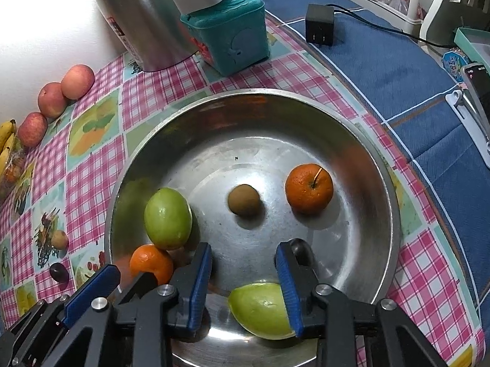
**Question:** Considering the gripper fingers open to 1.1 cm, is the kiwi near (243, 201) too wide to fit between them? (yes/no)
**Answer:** yes

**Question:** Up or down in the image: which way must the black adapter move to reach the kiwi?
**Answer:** down

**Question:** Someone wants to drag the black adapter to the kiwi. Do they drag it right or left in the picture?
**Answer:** left

